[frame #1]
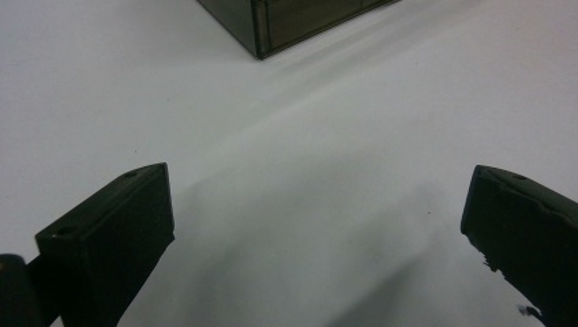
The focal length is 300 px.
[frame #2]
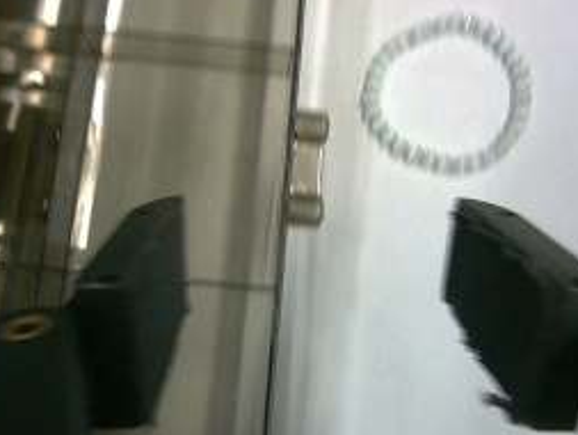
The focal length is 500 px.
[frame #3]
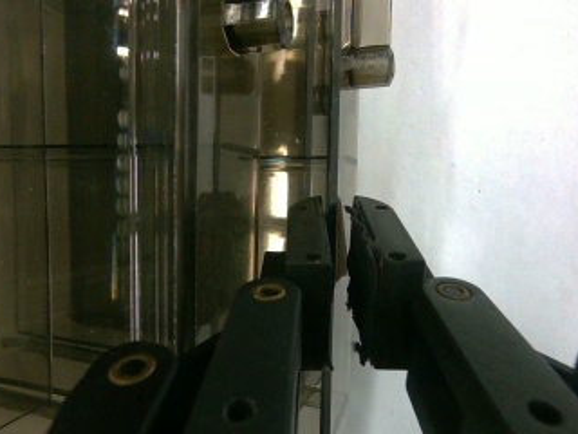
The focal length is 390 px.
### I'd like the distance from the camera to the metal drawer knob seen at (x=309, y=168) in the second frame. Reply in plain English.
Looks like 5.7 inches.

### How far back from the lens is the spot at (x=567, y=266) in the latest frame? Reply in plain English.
The depth is 5.3 inches.

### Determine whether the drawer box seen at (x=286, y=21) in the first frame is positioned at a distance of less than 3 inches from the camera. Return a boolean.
false

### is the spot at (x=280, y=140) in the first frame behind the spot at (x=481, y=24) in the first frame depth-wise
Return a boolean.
false

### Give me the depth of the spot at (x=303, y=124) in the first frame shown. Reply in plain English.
Its depth is about 6.0 inches.

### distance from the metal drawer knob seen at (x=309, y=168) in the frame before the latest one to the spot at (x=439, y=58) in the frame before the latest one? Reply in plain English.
My estimate is 3.6 inches.

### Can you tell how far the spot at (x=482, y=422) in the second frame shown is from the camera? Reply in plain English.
Approximately 6.9 inches.

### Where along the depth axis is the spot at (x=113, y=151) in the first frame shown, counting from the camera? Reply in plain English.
The camera is 5.7 inches from the spot at (x=113, y=151) in the first frame shown.

